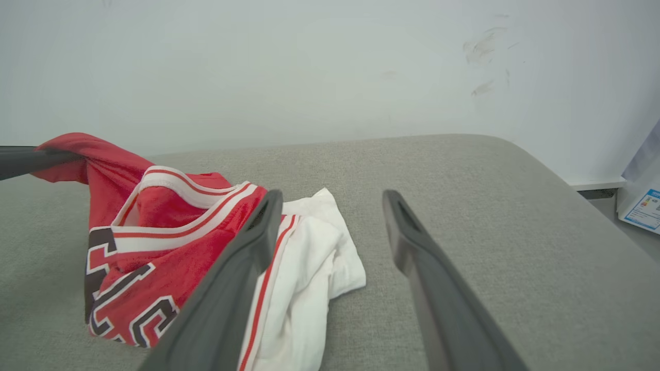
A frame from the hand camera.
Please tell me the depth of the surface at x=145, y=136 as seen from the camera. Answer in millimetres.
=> around 613mm
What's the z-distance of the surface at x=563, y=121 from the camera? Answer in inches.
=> around 23.4in
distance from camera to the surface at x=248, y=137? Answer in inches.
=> around 24.2in
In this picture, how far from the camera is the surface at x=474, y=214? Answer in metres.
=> around 0.273m
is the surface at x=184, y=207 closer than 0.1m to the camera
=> nope
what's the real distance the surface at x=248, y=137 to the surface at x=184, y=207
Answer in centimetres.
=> around 43.9cm
